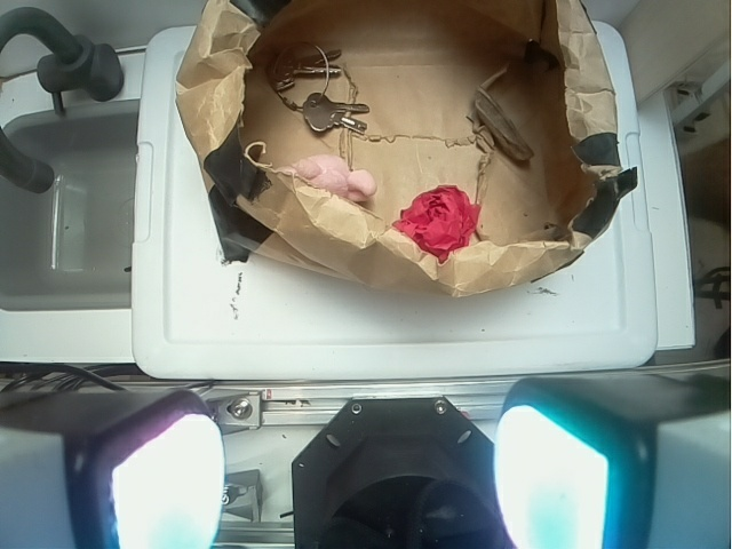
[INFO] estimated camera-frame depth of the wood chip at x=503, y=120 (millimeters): 283
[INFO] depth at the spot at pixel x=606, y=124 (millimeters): 194
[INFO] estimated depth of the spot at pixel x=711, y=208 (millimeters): 289
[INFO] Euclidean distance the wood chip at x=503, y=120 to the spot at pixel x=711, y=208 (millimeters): 200
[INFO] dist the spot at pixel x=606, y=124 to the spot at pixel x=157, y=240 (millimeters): 316
